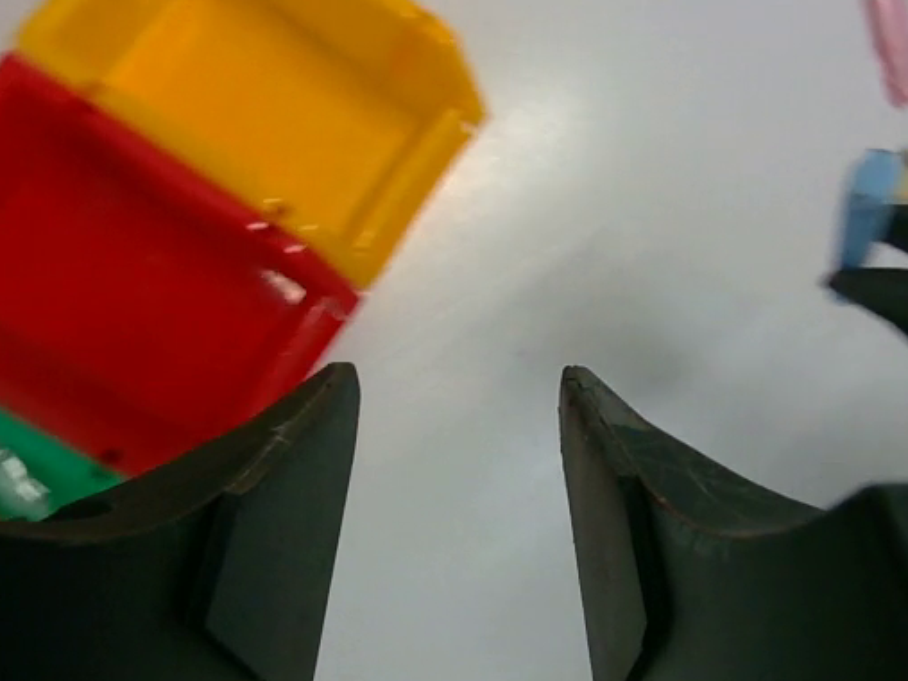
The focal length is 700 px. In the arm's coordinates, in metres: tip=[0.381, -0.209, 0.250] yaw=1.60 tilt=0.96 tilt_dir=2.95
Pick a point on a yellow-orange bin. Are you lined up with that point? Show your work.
Yellow-orange bin: pixel (214, 22)
Going straight down, the gripper lands at: (342, 349)
Gap right in the image: about -0.069 m
Gap up in the image: about 0.175 m
Image right, in the arm's axes = (cos(yaw), sin(yaw)) = (cos(1.60), sin(1.60)) = (-0.029, 1.000)
Image up, in the arm's axes = (-sin(yaw), cos(yaw)) = (-1.000, -0.029)
Move = gap right * image right + gap up * image up = -0.069 * (-0.029, 1.000) + 0.175 * (-1.000, -0.029) = (-0.173, -0.074) m
Target = tip + move = (0.381, -0.209) + (-0.173, -0.074) = (0.208, -0.283) m
Distance to move = sqrt((-0.173)^2 + (-0.074)^2) = 0.188 m
Lined up (within 0.02 m)? 0.188 >= 0.02, so no
